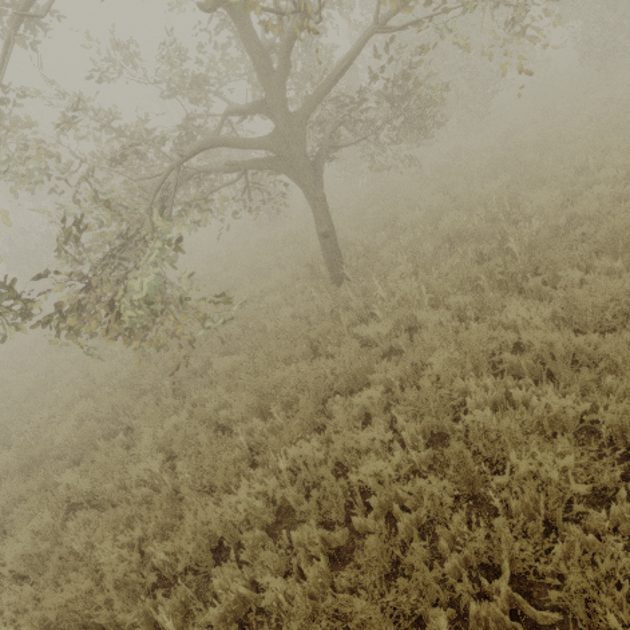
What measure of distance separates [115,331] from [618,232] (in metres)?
7.81

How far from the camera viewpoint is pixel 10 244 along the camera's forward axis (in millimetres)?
22403

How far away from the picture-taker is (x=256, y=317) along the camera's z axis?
358 inches

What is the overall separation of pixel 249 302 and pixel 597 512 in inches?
313

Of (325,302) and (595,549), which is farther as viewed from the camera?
(325,302)

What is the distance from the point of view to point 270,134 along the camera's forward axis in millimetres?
8130

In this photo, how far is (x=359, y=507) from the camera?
15.0 feet

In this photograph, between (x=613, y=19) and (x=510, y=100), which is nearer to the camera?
(x=613, y=19)

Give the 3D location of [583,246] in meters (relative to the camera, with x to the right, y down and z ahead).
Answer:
(4.06, -1.02, 6.67)

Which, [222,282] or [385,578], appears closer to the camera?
[385,578]

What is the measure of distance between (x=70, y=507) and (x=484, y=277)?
7350 mm

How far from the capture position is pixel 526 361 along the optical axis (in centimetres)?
512

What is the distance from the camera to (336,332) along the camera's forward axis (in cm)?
723

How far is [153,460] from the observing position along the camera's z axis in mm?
6005

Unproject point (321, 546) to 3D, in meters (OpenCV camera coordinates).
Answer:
(0.06, 2.27, 4.11)

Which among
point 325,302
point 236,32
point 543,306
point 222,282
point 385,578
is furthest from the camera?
point 222,282

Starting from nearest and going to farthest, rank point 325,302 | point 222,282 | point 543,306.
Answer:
point 543,306, point 325,302, point 222,282

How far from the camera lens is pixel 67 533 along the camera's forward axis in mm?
5545

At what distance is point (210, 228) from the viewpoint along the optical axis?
70.2ft

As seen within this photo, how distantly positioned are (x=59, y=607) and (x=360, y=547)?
10.8 ft

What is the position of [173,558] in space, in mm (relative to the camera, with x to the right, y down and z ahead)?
(-1567, 2684, 4567)

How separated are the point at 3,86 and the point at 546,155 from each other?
11.7 metres

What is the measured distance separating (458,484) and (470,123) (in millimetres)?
16838
